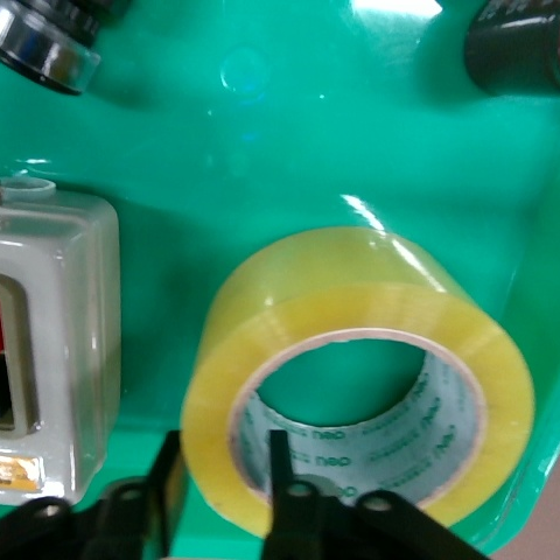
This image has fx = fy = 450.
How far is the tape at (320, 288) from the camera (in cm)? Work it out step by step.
Real span ≈ 9.4 cm
Edges: (189, 387), (526, 368)
Apparent span = √((526 − 189)² + (387 − 368)²) = 338 px
Depth = focal length × real span ÷ apparent span = 450 × 9.4 ÷ 338 = 12.5 cm
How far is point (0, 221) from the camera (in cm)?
12.1
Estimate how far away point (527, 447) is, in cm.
17.1
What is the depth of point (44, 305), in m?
0.120
